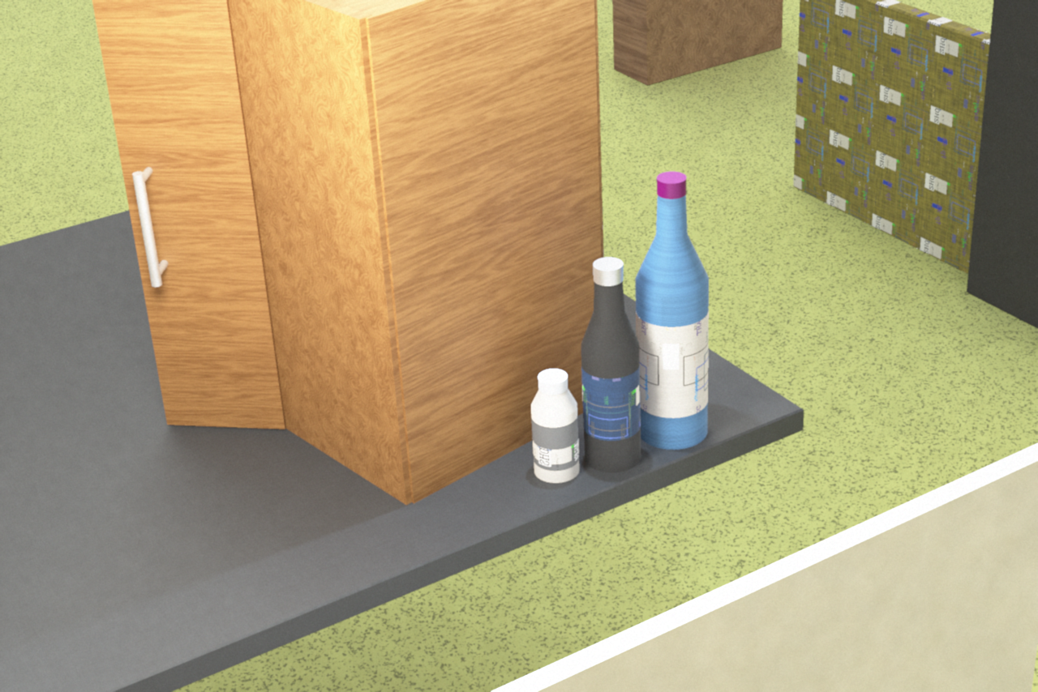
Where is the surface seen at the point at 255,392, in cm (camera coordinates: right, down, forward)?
(-28.9, 5.1, 187.9)

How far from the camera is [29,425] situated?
1.94m

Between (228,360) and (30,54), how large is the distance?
11.503 feet

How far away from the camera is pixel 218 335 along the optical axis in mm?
1849

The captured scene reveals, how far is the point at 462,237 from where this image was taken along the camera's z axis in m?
1.68

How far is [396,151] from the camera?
1585 millimetres

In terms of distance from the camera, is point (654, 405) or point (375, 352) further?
point (654, 405)

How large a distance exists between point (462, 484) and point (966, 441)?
1503 mm

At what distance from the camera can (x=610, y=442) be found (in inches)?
70.02

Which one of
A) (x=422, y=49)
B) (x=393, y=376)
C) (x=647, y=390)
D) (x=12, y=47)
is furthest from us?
(x=12, y=47)

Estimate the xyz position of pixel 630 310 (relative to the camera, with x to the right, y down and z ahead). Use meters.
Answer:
(0.137, -0.043, 2.105)

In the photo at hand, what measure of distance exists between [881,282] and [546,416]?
1969 mm

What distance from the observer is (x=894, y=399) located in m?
3.16

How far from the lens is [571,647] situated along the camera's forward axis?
8.500 feet

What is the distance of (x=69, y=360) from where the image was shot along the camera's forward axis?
2062mm

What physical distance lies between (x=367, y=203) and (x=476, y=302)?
7.06 inches

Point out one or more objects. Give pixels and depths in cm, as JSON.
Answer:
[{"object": "bottle", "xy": [555, 429], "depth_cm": 175.3}]

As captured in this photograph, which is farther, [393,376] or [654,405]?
[654,405]
